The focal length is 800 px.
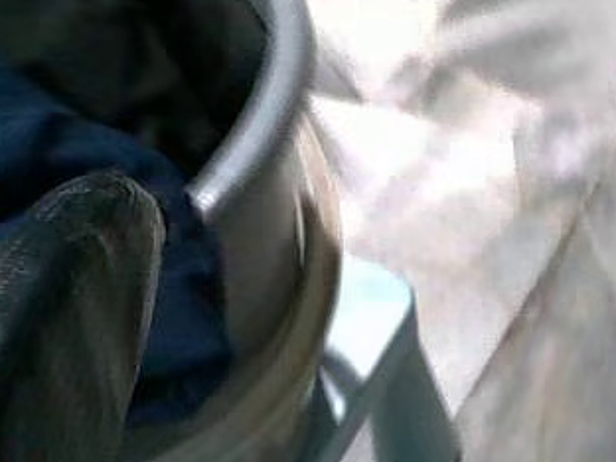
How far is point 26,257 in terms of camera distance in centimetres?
7.6

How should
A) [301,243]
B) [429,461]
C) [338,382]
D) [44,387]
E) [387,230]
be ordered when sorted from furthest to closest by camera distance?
[387,230], [429,461], [338,382], [301,243], [44,387]

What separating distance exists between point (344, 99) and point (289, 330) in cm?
79.0

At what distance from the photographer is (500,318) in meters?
0.874

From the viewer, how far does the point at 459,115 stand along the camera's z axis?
1.079 metres

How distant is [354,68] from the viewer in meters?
1.171

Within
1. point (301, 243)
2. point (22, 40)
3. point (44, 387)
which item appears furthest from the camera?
point (301, 243)

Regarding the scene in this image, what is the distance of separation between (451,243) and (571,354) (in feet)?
0.629

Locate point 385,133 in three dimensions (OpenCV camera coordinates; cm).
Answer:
(10.5, -13.1, 107.3)

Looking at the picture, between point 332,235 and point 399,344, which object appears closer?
point 332,235

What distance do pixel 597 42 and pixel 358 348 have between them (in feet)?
2.568

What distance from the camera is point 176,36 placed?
31.9 centimetres

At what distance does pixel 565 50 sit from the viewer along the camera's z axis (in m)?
1.137

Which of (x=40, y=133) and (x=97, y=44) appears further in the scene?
(x=97, y=44)

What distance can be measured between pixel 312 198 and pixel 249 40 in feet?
0.309

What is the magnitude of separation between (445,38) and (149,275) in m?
1.146

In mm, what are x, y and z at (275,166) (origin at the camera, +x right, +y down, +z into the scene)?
(-11, -23, 286)

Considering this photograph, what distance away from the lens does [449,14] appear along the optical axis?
1.221 metres

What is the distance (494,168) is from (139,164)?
0.821 m

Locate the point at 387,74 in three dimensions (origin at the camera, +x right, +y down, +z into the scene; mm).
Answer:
(116, -227, 1151)

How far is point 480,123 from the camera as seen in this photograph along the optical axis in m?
1.065

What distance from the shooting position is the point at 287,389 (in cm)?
36.9
